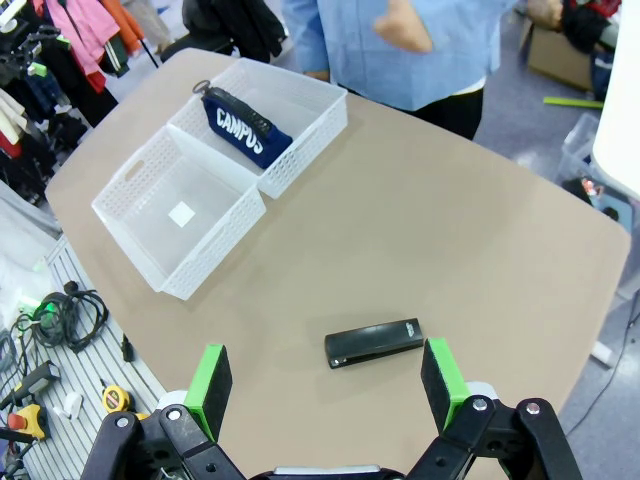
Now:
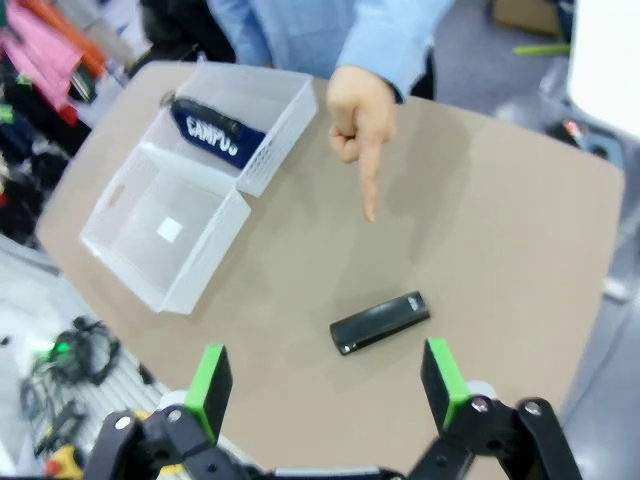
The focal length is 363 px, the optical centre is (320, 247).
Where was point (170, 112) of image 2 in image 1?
[202, 99]
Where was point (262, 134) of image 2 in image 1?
[290, 138]
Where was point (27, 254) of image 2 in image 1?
[31, 211]
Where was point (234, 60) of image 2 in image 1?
[269, 61]
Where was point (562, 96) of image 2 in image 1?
[584, 153]
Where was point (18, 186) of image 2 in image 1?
[33, 141]
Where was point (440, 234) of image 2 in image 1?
[446, 266]
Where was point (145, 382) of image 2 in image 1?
[125, 359]
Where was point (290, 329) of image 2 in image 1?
[285, 333]
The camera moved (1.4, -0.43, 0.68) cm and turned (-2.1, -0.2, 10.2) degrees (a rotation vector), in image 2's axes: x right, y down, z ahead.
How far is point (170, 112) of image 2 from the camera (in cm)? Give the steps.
In image 1: (202, 99)
Lens distortion: too large to triangulate
Depth ≈ 63.9 cm
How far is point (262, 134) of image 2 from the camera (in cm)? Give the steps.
In image 1: (290, 138)
Lens distortion: small
With the camera's turn undone = (290, 138) rotated by (2.1, 0.2, -10.2) degrees = (271, 130)
Disparity in x = 271 - 262 = 9 px, too small to triangulate
Depth ≈ 59.0 cm
